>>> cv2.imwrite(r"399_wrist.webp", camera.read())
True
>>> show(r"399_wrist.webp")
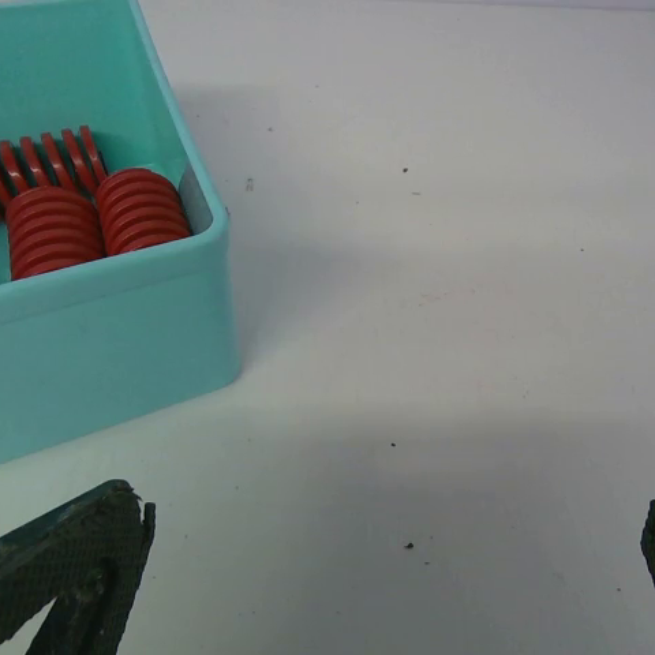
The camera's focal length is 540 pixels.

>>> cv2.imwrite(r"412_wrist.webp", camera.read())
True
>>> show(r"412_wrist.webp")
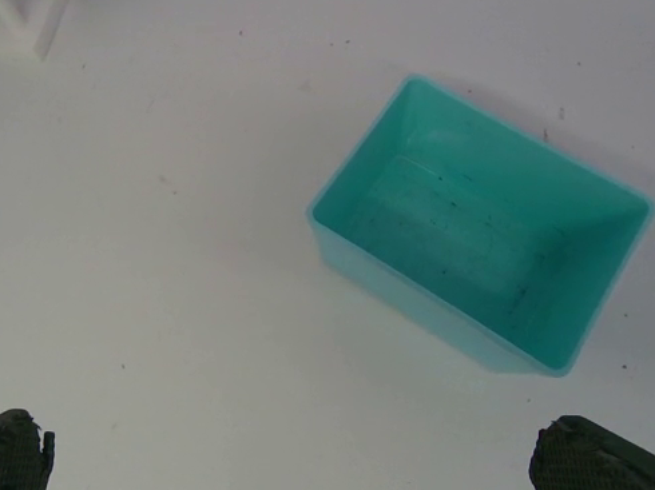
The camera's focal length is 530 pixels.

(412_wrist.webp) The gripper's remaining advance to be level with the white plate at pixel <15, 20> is 0.356 meters.
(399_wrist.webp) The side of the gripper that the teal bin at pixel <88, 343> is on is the left.
